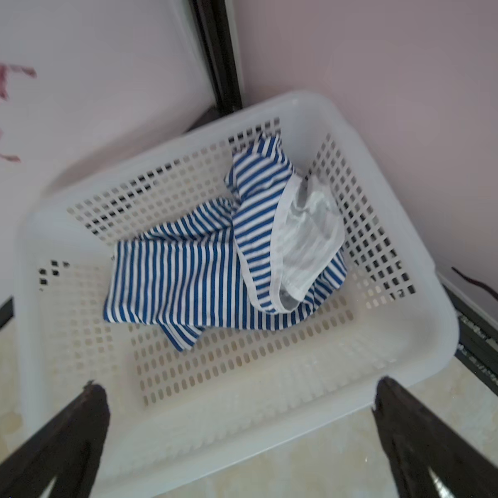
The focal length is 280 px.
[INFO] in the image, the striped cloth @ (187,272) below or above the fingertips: above
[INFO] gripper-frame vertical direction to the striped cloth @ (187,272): down
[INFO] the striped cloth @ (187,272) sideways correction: 6.8 cm left
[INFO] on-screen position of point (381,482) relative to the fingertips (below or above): below
